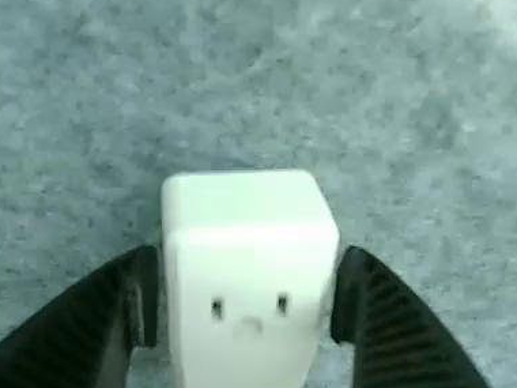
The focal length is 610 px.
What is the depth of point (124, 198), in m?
0.142
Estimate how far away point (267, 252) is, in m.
0.110
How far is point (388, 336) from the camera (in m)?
0.099
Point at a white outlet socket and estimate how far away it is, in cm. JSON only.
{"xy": [246, 221], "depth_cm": 11.1}
